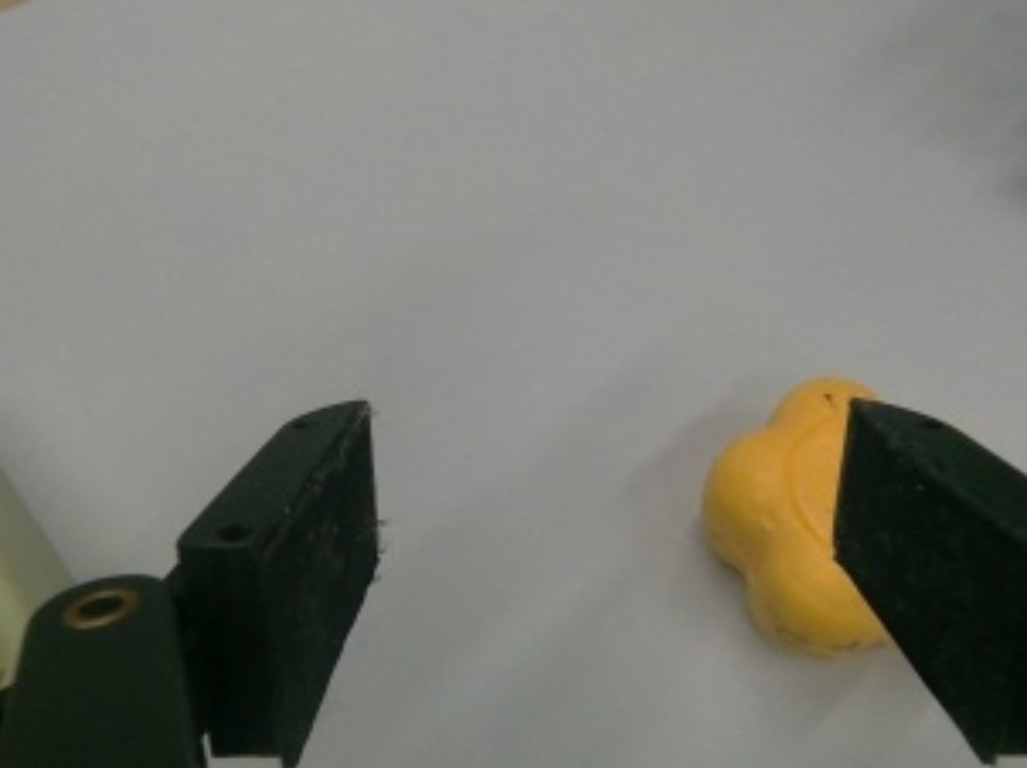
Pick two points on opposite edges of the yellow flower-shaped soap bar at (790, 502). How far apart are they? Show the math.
True size ≈ 5.6 cm
Edge pixels: (785, 401), (799, 649)
Size in pixels = √((799 − 785)² + (649 − 401)²) = 248 px
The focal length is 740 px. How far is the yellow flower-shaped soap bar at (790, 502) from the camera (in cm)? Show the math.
Distance = focal length × true size / size in pixels = 740 × 5.6 / 248 = 16.7 cm
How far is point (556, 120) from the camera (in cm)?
27.8
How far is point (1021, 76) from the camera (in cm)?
29.4
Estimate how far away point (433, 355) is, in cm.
22.0
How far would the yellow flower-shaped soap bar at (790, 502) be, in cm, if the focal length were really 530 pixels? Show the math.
Distance = focal length × true size / size in pixels = 530 × 5.6 / 248 = 12.0 cm
